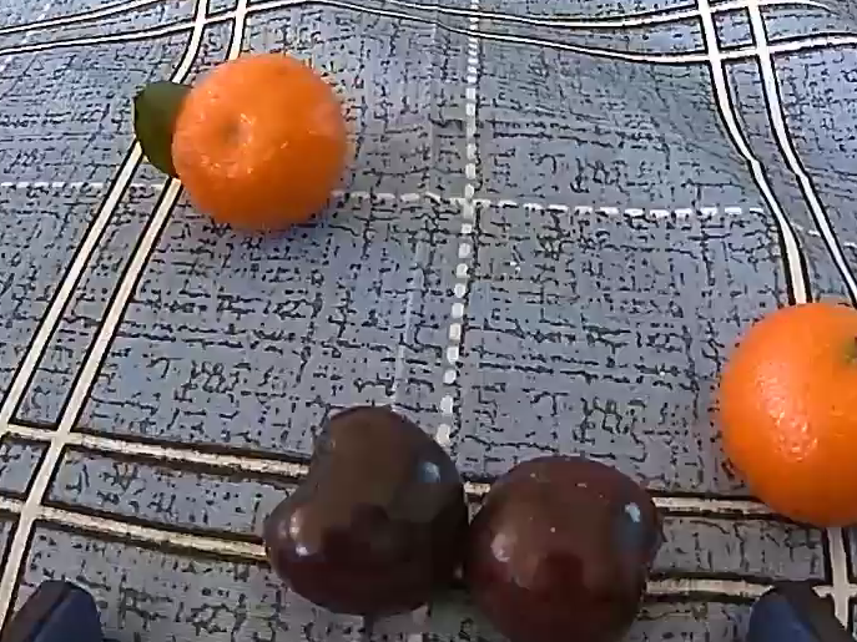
To grasp the dark plum located at 371,535, what opening width is needed in cm? Tell me briefly.
Answer:
Approximately 2.5 centimeters.
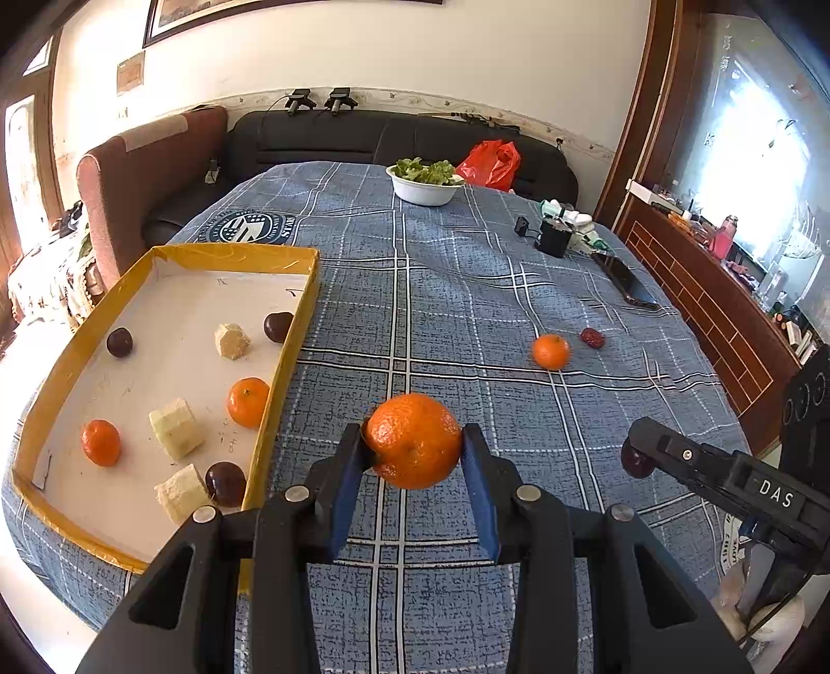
To grasp the tangerine located at 413,436, what opening width is needed in cm? Tell me briefly.
Answer:
Approximately 3.2 centimeters.
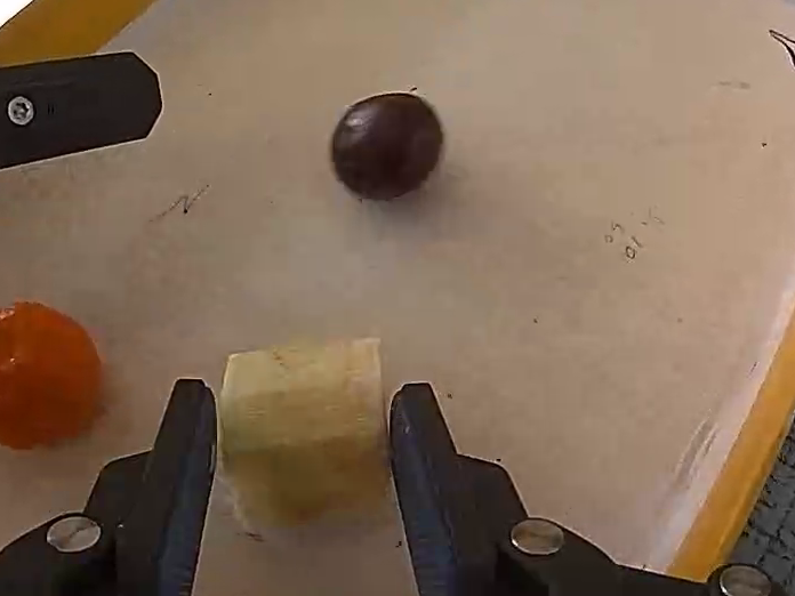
To grasp the dark round plum located at 386,139, what opening width is needed in cm? Tell me briefly.
Answer:
Approximately 2.8 centimeters.
